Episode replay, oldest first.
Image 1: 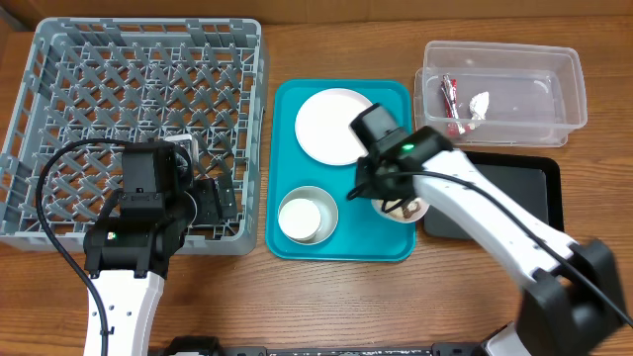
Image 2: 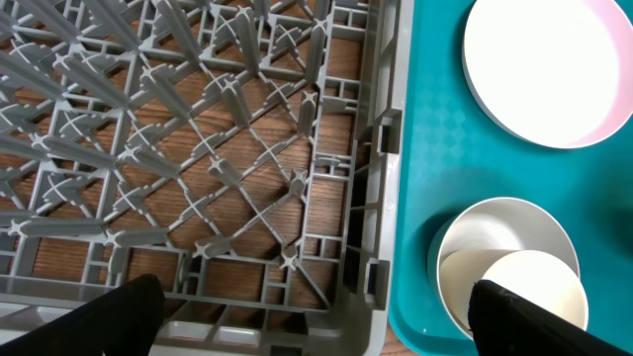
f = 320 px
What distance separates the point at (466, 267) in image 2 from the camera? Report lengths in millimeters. 241 mm.
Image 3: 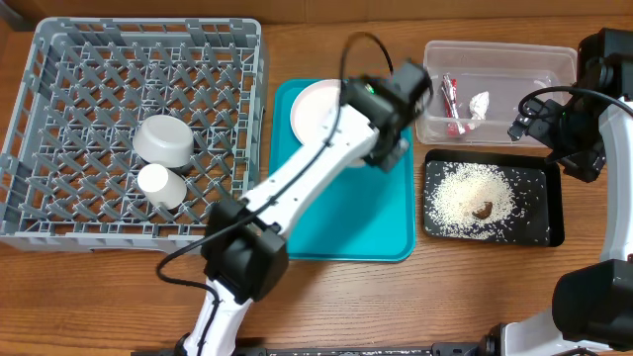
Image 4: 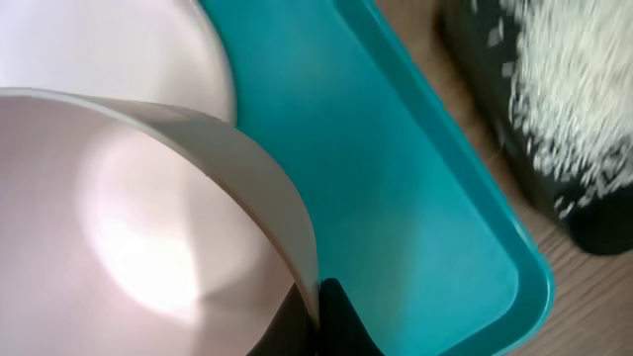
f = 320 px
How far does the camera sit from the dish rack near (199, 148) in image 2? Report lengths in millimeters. 269 mm.
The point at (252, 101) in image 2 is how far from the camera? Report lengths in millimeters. 294 mm.
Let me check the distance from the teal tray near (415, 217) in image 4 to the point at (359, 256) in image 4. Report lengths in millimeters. 49 mm.
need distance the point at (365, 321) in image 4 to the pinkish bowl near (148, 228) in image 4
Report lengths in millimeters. 176 mm.
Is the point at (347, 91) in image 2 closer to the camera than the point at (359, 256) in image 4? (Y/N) N.
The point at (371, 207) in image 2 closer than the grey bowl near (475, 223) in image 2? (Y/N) Y.
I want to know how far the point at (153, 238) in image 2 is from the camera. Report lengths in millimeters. 244 mm.
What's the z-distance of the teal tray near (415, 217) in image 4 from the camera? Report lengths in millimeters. 225 mm.
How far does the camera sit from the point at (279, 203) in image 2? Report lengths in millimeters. 274 mm.
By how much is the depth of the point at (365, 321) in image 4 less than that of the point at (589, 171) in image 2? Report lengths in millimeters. 76 mm.
